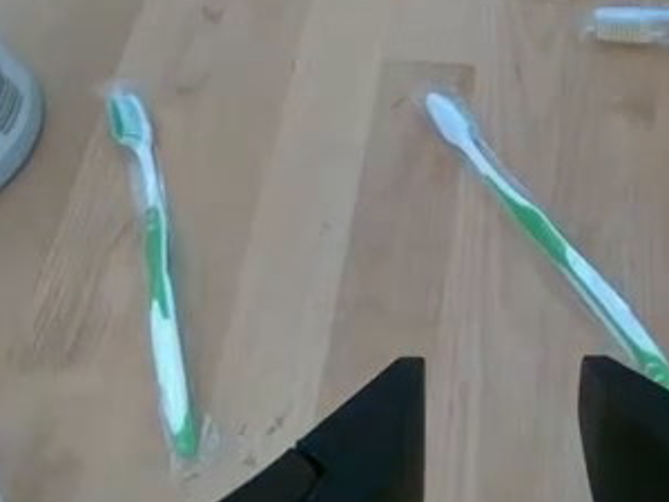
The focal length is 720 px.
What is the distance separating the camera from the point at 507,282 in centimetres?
32.1

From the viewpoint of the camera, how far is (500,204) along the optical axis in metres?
0.336

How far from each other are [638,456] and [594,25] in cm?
33.9

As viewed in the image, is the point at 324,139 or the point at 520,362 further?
the point at 324,139

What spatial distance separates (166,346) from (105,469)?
56 mm

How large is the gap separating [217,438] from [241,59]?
0.196 metres

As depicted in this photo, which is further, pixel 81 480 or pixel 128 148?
pixel 128 148

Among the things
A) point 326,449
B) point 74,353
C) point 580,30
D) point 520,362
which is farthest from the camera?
point 580,30

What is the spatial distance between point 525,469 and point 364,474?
0.242 metres

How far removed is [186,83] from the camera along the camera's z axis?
0.390 meters

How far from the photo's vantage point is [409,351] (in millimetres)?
316

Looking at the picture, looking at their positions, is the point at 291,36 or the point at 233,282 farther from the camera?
the point at 291,36

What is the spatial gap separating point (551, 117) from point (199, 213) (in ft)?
0.586

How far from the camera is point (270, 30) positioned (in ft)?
1.297

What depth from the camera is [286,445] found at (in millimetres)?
309

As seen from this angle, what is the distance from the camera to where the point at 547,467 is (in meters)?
0.287

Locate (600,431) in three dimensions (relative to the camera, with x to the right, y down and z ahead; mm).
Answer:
(35, 24, 90)

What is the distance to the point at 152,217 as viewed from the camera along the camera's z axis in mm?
353

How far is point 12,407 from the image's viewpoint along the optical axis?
334 millimetres

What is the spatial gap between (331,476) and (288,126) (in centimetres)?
31.3

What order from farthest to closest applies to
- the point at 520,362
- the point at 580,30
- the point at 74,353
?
1. the point at 580,30
2. the point at 74,353
3. the point at 520,362

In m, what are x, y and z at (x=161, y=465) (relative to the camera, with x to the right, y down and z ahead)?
(-0.071, 0.090, 0.314)

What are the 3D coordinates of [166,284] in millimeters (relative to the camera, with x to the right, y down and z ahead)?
(-73, 15, 334)
